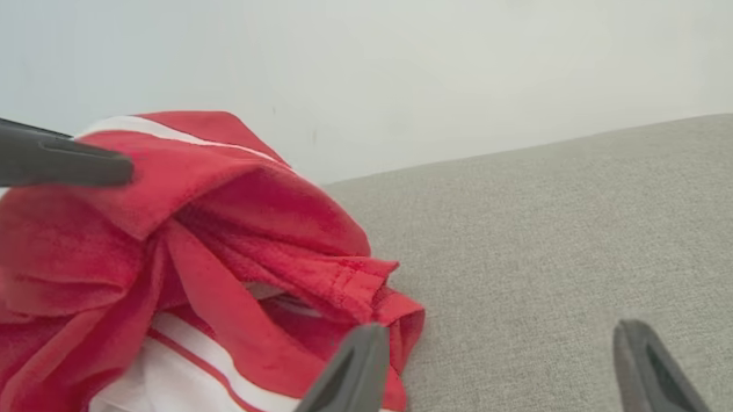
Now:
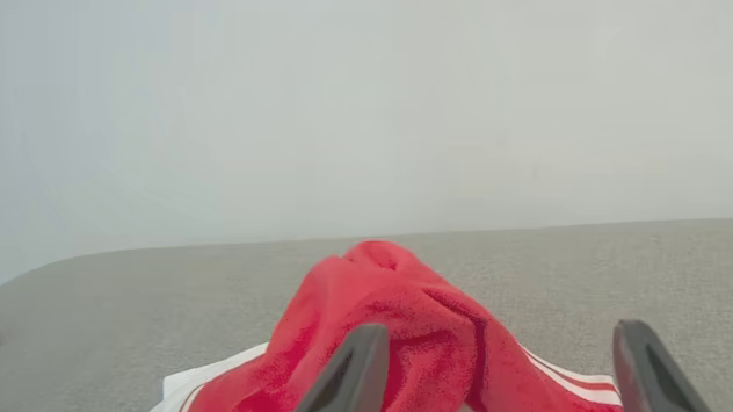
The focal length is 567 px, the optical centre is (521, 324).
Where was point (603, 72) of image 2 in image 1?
[354, 27]
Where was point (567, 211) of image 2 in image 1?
[351, 171]
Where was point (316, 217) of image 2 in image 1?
hidden
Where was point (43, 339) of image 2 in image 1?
out of view
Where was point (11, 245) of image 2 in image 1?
out of view
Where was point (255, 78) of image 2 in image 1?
out of view
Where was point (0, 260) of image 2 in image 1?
out of view
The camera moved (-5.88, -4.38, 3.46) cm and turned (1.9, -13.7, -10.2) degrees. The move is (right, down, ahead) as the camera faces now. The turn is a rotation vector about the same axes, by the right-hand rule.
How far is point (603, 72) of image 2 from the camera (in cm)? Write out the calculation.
In image 1: (354, 27)
Lens distortion: small
Without the rotation = (354, 27) rotated by (-1.9, 13.7, 10.2) degrees = (545, 47)
Shift in x = 545 - 603 = -58 px
Pixels from centre = 545 - 521 = 24 px
Depth = (focal length * move right - pixels from centre * move ahead) / shift = (567 * (-5.88) - 24 * 3.46) / (-58) = (-3333.96 - 83.04) / (-58) = -3417 / (-58) = 58.9 cm
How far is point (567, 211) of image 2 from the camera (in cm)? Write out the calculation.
In image 1: (351, 171)
Lens distortion: small
Without the rotation = (351, 171) rotated by (-1.9, 13.7, 10.2) degrees = (518, 181)
Shift in x = 518 - 567 = -49 px
Pixels from centre = 518 - 521 = -3 px
Depth = (focal length * move right - pixels from centre * move ahead) / shift = (567 * (-5.88) - (-3) * 3.46) / (-49) = (-3333.96 - (-10.38)) / (-49) = -3323.58 / (-49) = 67.8 cm
